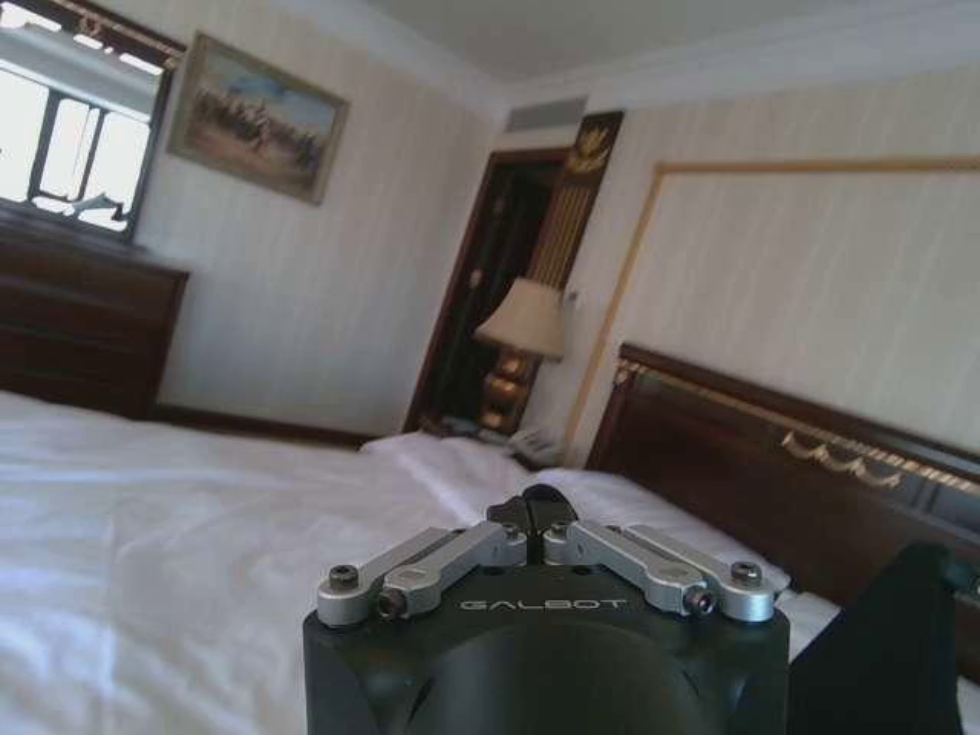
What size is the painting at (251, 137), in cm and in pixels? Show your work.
Physical size ~ 59.0 cm
Edge pixels: (238, 175), (276, 70)
Size in the image = sqrt((276 - 238)**2 + (175 - 70)**2) = 112 px
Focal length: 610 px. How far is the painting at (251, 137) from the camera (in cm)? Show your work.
Depth = focal length * physical size / size in the image = 610 * 59.0 / 112 = 321.3 cm
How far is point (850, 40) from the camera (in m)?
2.090
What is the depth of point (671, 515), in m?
2.072
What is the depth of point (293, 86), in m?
3.247
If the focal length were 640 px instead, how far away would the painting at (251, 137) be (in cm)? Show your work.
Depth = focal length * physical size / size in the image = 640 * 59.0 / 112 = 337.1 cm
